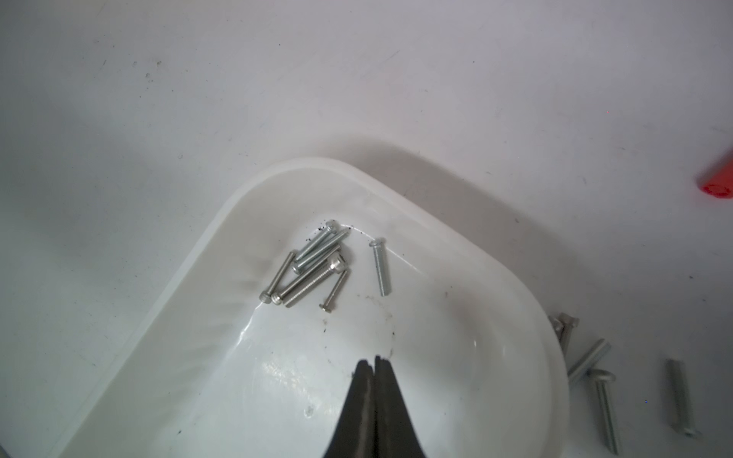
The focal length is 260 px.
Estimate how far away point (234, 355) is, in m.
0.172
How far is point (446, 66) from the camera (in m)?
0.191
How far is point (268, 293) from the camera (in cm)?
17.4
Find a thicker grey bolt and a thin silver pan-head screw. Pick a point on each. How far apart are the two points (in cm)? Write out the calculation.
Thicker grey bolt: at (332, 228), depth: about 17.6 cm
Thin silver pan-head screw: at (375, 244), depth: about 17.0 cm
Difference in the image plane: about 3.1 cm
Depth difference = 17.6 - 17.0 = 0.6 cm
Straight-line distance = sqrt(difference in the image plane^2 + depth difference^2) = sqrt(3.1^2 + 0.6^2) = 3.2 cm
